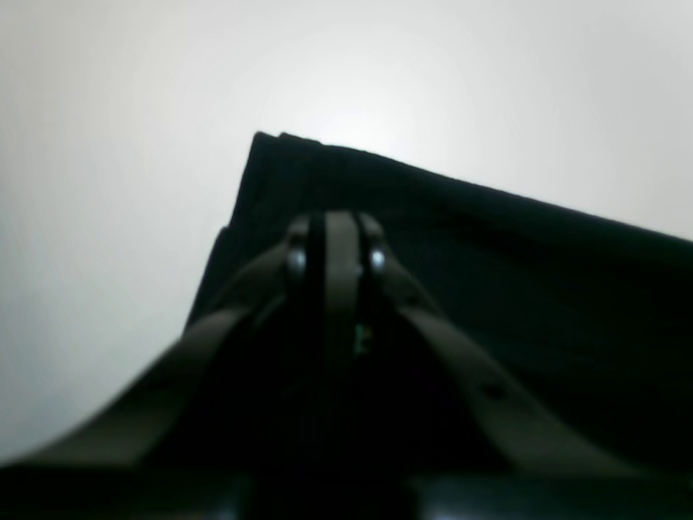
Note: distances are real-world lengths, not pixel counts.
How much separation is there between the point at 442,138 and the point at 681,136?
0.362 feet

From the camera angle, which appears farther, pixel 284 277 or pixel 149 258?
pixel 149 258

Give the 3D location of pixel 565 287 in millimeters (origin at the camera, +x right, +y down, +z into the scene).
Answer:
(84, 11, 155)

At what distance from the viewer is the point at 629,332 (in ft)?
0.52

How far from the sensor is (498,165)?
173mm

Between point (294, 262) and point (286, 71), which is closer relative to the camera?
point (294, 262)

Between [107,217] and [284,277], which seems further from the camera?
[107,217]

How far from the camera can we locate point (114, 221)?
15.4cm

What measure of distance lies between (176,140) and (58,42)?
0.248 feet

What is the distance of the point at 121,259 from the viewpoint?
0.494 ft

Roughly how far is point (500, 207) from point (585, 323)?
0.181 feet

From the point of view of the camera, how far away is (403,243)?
0.15 m

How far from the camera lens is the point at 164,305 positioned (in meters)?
0.15

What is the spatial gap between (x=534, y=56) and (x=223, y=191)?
0.512 feet

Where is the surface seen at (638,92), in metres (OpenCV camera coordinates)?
(0.135, -0.078, 0.188)

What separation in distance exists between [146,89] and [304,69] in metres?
0.07

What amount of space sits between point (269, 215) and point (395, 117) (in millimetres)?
72

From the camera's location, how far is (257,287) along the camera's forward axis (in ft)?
0.29

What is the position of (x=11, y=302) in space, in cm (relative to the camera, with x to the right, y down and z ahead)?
(-13.0, 1.7, 14.3)

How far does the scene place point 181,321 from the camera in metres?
0.15

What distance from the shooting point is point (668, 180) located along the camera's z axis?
0.586 feet
